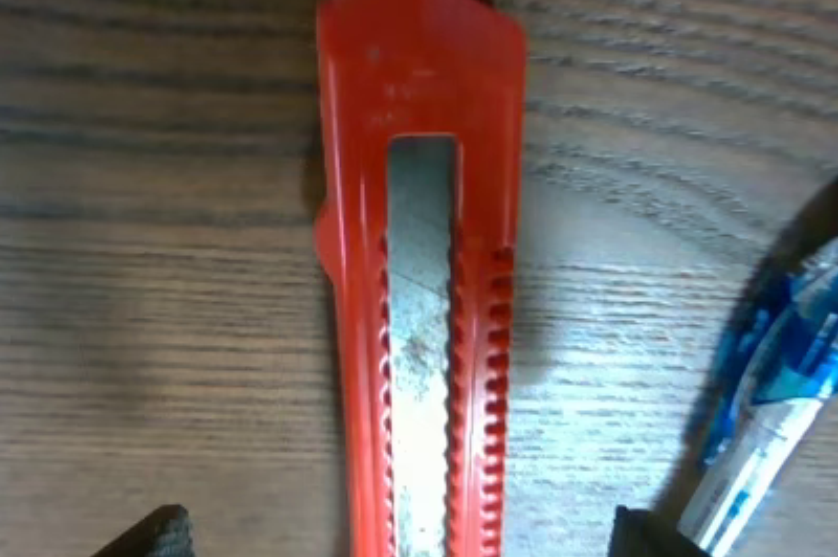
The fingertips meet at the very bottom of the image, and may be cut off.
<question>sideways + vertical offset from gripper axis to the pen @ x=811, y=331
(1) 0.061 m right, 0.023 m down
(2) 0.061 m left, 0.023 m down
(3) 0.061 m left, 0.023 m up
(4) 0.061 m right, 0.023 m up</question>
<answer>4</answer>
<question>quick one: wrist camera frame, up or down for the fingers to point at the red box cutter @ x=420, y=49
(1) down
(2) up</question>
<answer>2</answer>
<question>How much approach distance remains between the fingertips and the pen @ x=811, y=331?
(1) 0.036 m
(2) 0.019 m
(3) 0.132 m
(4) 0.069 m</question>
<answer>2</answer>
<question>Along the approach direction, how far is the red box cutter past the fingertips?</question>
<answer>0.010 m</answer>
